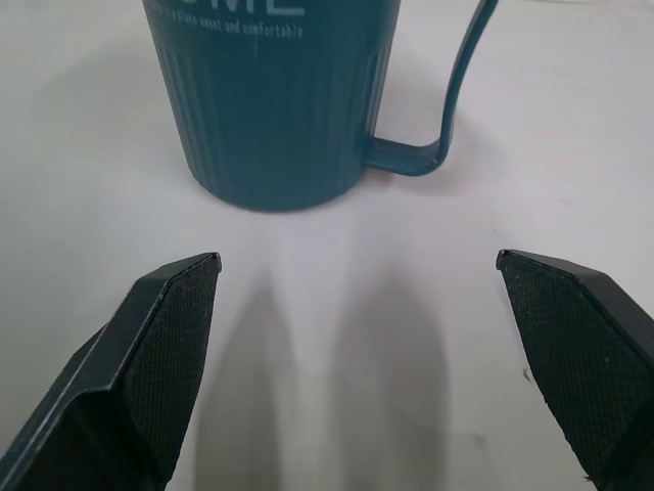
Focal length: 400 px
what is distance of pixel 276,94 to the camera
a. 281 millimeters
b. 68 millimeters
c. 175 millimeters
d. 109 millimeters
d
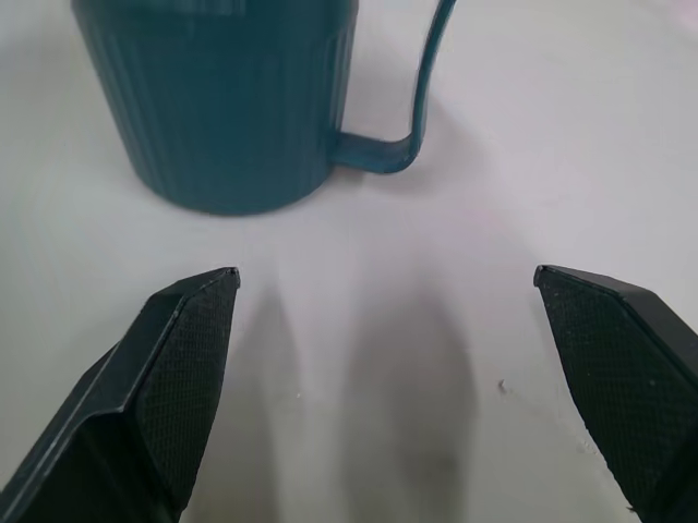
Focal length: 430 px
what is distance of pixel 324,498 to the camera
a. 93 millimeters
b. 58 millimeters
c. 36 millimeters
a
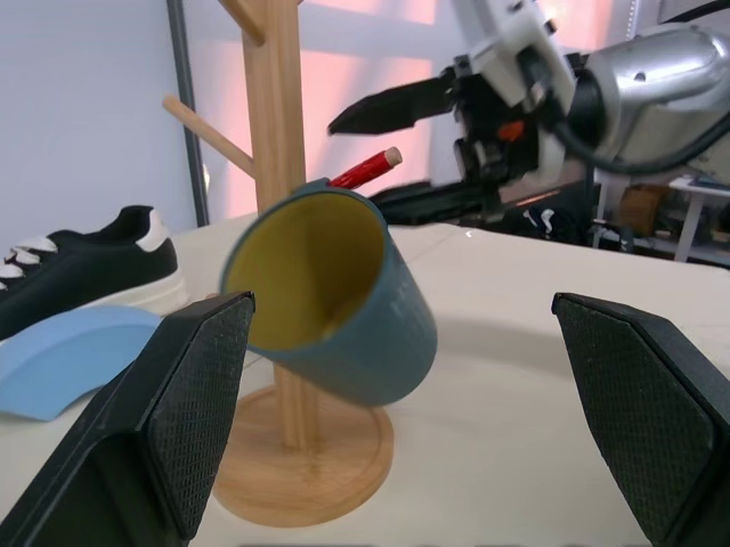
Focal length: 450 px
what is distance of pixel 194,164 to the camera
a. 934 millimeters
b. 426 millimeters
a
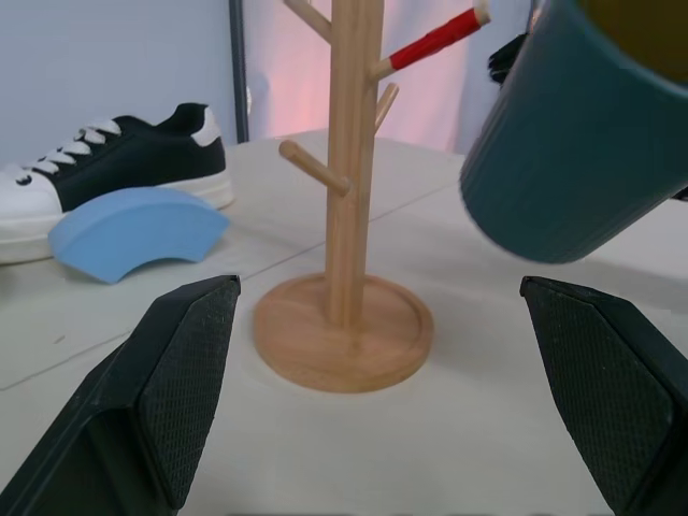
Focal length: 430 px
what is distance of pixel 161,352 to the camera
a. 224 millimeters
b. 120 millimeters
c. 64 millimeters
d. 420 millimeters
c
